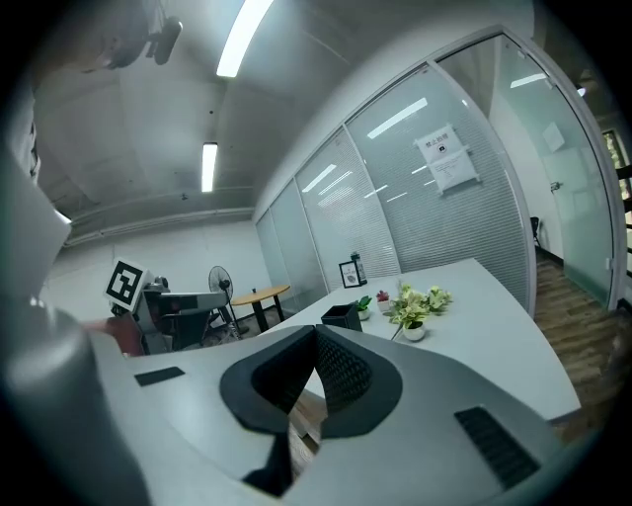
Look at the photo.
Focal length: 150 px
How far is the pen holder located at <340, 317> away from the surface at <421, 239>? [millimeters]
1122

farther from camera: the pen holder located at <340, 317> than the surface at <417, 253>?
No

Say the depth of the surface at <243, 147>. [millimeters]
2697

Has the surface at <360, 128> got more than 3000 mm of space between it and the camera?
No

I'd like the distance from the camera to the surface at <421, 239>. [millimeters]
1113

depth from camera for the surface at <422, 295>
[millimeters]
451

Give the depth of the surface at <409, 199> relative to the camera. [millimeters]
1119

